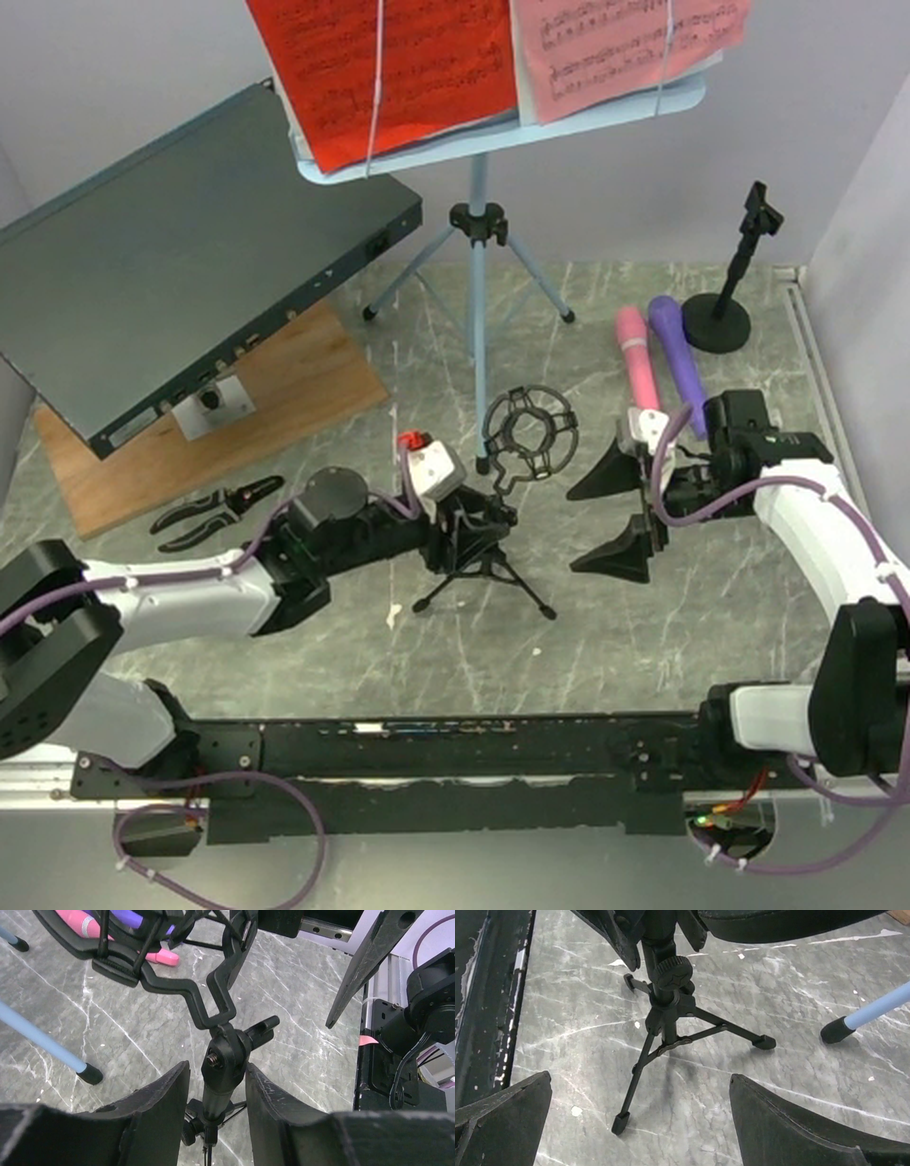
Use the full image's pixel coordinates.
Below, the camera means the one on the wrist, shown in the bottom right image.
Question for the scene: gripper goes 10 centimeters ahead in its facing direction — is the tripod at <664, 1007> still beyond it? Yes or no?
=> no
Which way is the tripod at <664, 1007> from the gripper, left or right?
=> right
